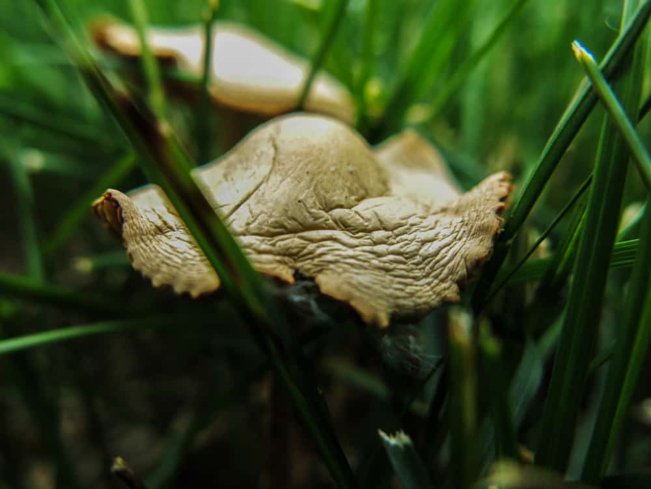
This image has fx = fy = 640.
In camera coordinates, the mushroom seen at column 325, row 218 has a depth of 6 cm.
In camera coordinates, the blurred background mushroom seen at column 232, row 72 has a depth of 10 cm.
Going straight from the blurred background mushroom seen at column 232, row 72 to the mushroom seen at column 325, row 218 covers 5 cm.
